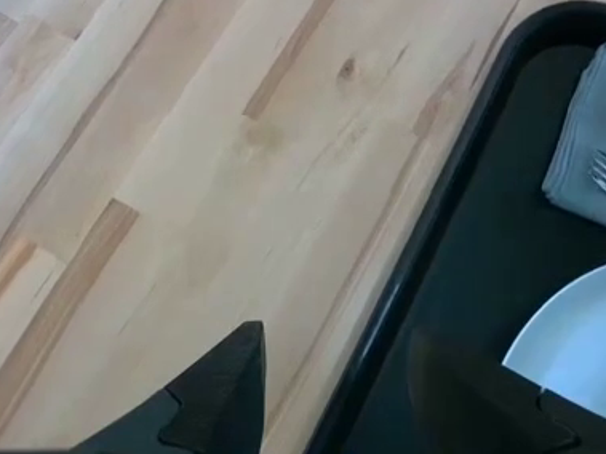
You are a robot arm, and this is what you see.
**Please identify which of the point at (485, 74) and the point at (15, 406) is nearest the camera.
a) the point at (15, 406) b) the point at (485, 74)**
a) the point at (15, 406)

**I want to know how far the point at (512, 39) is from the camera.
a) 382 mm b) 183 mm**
a) 382 mm

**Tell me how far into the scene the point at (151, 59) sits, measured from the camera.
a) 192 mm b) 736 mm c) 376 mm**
c) 376 mm

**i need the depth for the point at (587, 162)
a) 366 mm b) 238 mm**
a) 366 mm

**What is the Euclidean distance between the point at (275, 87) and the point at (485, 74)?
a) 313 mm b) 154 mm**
b) 154 mm

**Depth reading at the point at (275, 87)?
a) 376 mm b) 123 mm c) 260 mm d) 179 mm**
a) 376 mm

